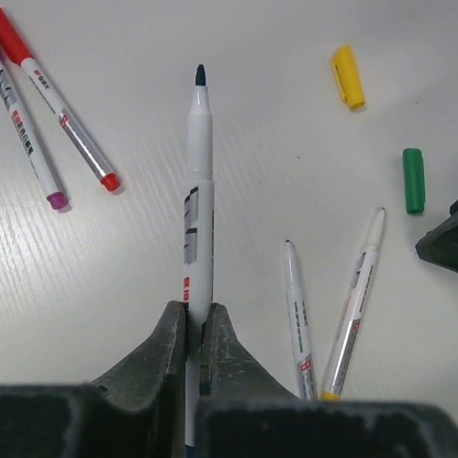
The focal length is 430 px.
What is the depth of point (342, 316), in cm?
27.1
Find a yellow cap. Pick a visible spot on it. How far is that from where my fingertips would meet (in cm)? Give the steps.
Where the fingertips would meet: at (223, 316), depth ~ 14.9 cm
Yellow cap: at (344, 66), depth ~ 28.4 cm
Forward = object depth - fingertip depth = 28.4 - 14.9 = 13.5 cm
Right of the fingertips ~ 8.2 cm
Down from the fingertips ~ -14.9 cm
Straight-line distance = sqrt(forward**2 + right**2 + down**2) = sqrt(13.5**2 + 8.2**2 + (-14.9)**2) = 21.7 cm
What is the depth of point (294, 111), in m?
0.29
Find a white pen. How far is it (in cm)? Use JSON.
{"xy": [197, 289], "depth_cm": 13.9}
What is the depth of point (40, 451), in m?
0.03
